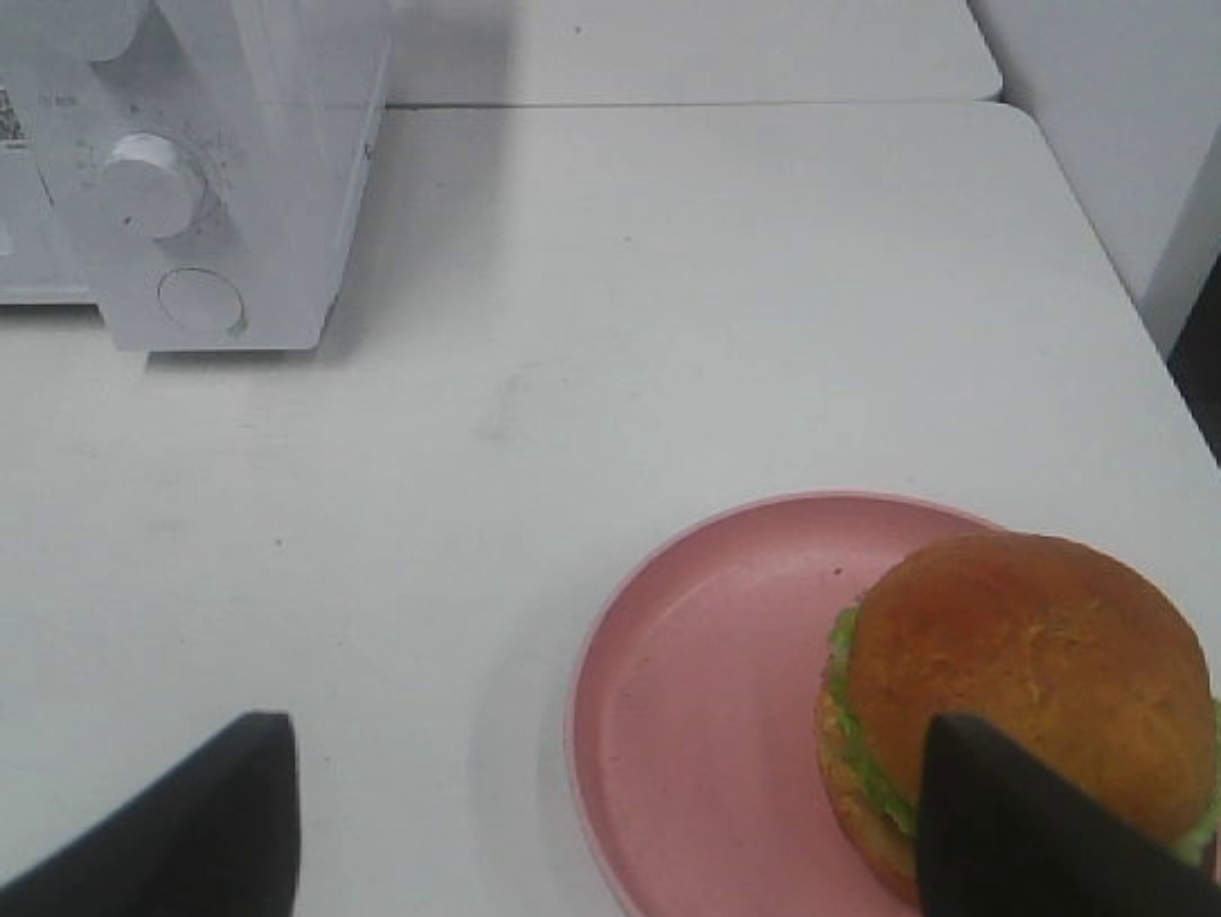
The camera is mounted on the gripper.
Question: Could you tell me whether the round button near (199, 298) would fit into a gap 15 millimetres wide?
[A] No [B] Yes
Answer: A

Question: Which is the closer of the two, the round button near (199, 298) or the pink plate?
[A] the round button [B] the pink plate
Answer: B

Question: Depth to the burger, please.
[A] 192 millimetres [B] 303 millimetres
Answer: B

